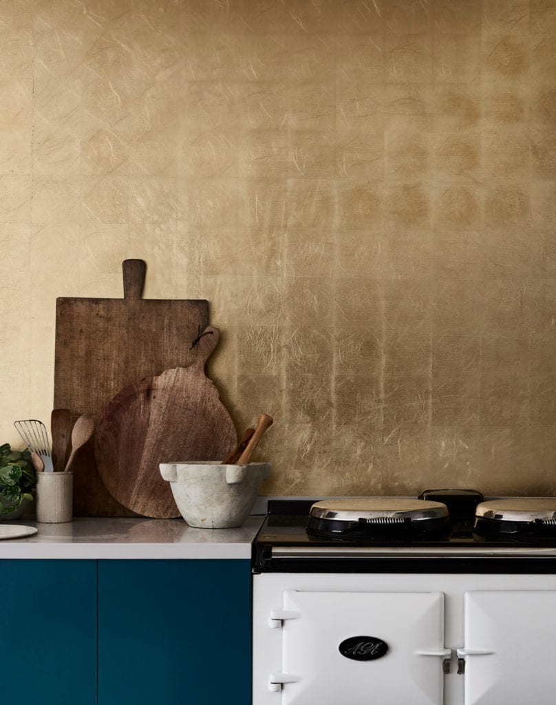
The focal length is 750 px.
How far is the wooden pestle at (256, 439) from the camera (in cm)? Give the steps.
Edges: (268, 415), (243, 465)
Physical size across the view ≈ 13.8 cm
Size in the image = sqrt((268 - 243)^2 + (465 - 415)^2) = 56 px
Depth = focal length * physical size / size in the image = 750 * 13.8 / 56 = 184.8 cm
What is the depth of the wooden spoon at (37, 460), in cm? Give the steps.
Edges: (34, 451), (40, 472)
Physical size across the view ≈ 5.5 cm
Size in the image = sqrt((40 - 34)^2 + (472 - 451)^2) = 22 px
Depth = focal length * physical size / size in the image = 750 * 5.5 / 22 = 187.5 cm
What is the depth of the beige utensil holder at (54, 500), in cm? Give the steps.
Edges: (54, 471), (54, 523)
Physical size across the view ≈ 13.0 cm
Size in the image = 523 - 471 = 52 px
Depth = focal length * physical size / size in the image = 750 * 13.0 / 52 = 187.5 cm
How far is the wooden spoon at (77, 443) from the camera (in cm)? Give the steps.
Edges: (87, 416), (66, 472)
Physical size across the view ≈ 15.4 cm
Size in the image = sqrt((87 - 66)^2 + (472 - 416)^2) = 60 px
Depth = focal length * physical size / size in the image = 750 * 15.4 / 60 = 192.5 cm
